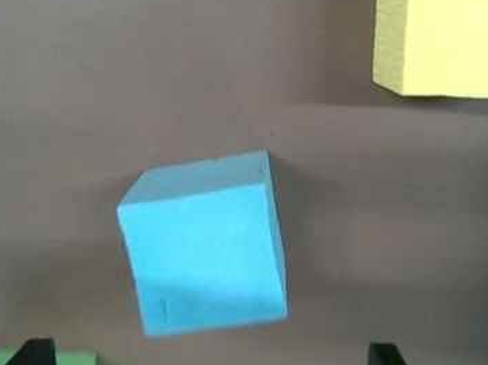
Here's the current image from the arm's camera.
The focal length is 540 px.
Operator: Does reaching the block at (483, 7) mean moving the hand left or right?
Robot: The answer is right.
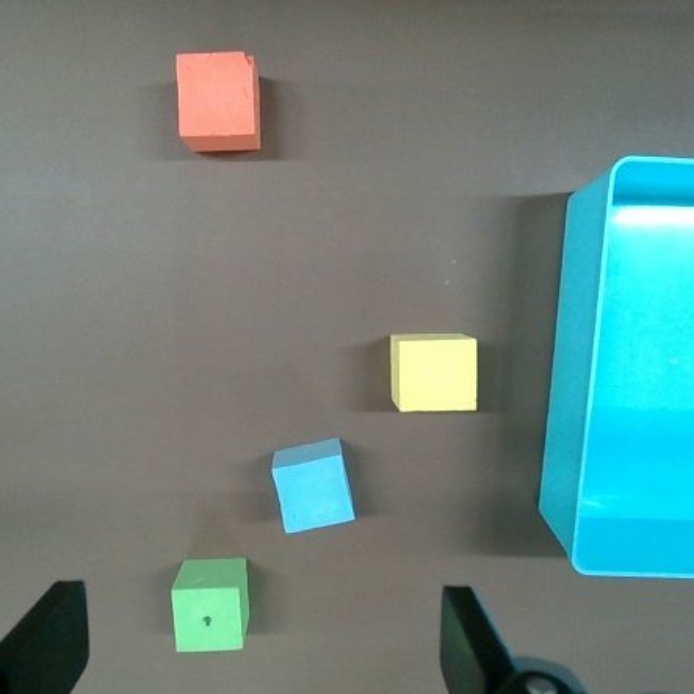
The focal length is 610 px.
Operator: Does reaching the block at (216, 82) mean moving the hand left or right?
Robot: The answer is left.
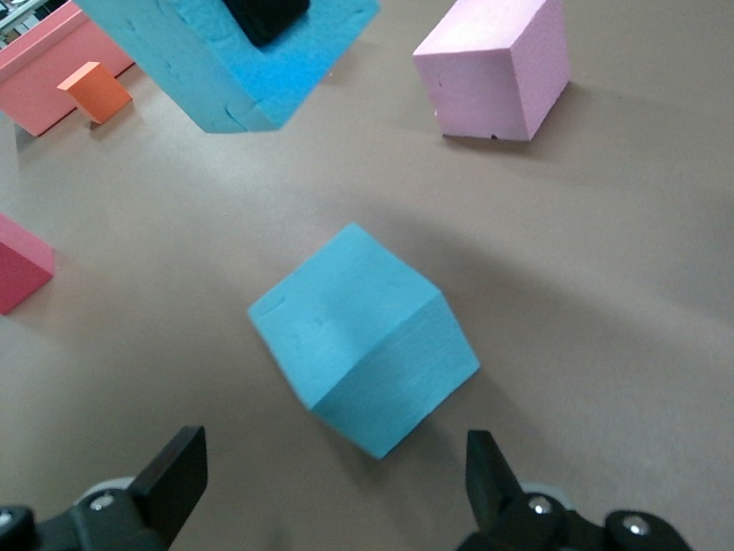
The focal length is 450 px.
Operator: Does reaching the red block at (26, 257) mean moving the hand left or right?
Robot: The answer is left.
